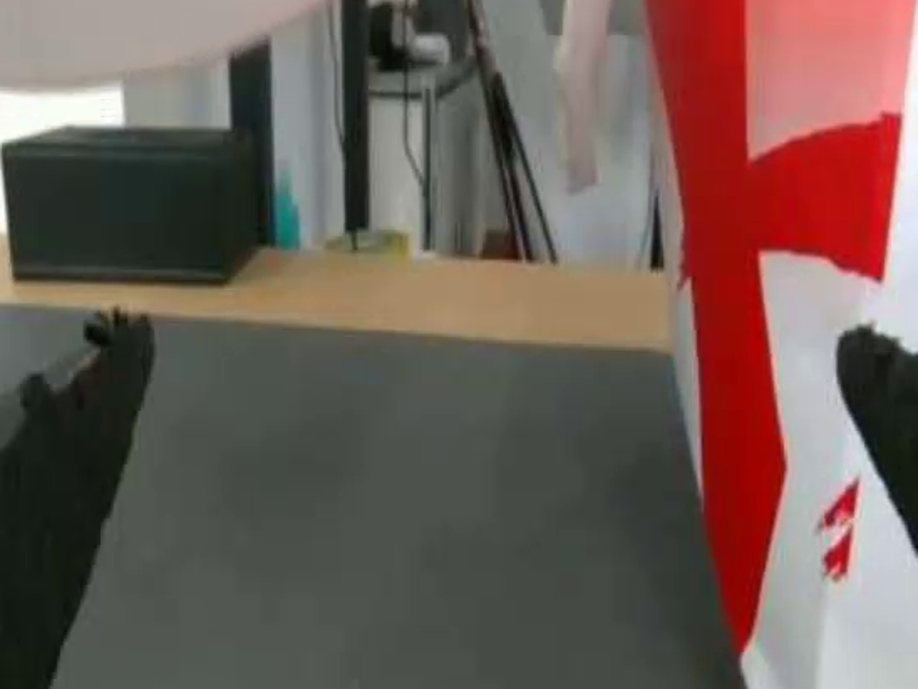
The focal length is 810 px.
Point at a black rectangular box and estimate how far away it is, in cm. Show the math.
Position in the image: (129, 203)
Endpoints: (6, 202), (259, 207)
Apparent span = √((259 − 6)² + (207 − 202)²) = 253 px
Physical span ≈ 22.8 cm
Distance = focal length × physical span ÷ apparent span = 810 × 22.8 ÷ 253 = 73.0 cm
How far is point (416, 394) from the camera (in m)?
0.55
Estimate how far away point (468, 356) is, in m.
0.61
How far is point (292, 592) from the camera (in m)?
0.37
